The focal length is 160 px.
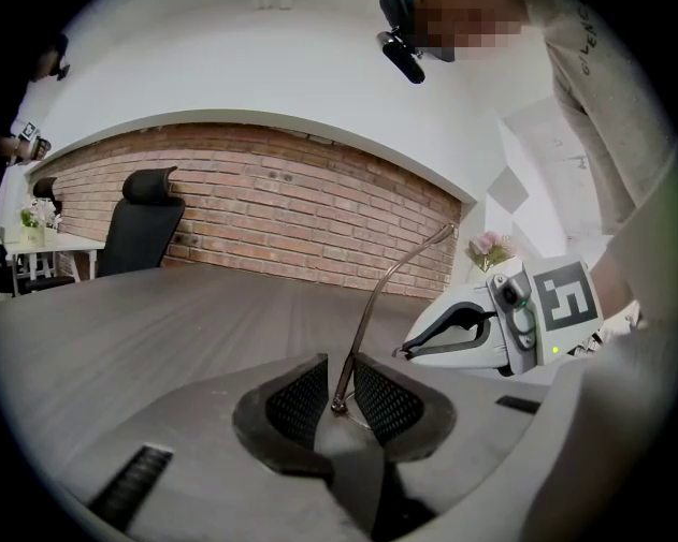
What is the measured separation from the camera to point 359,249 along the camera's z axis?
30.82 inches

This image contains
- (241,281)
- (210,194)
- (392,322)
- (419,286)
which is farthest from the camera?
(419,286)

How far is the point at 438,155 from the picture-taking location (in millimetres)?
682

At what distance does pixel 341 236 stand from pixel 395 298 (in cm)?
38.9

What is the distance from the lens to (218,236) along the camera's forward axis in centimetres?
61.9

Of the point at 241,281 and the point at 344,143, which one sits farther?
the point at 344,143

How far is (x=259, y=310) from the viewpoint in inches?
11.64

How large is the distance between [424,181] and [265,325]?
1078 mm

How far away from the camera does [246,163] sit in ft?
2.002

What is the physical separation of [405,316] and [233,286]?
0.508 meters

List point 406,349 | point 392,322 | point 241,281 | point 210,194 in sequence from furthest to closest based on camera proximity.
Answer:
point 210,194, point 241,281, point 392,322, point 406,349

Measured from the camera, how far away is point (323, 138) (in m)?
0.679

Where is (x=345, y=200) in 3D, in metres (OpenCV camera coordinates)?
(0.031, -0.342, 0.742)

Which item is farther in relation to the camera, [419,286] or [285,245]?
[419,286]

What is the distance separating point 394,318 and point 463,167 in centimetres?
101.3

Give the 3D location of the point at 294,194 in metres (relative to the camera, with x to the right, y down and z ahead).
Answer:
(-0.200, -0.347, 0.683)

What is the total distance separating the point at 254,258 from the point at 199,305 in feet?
1.507

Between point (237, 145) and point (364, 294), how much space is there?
3.028 feet

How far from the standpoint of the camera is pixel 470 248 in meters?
0.412

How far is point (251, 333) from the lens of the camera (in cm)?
21.0

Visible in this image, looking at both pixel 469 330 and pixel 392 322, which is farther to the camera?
pixel 392 322

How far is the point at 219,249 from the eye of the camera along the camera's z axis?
24.65 inches

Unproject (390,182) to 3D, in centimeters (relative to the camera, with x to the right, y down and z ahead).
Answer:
(27.7, -47.7, 78.9)
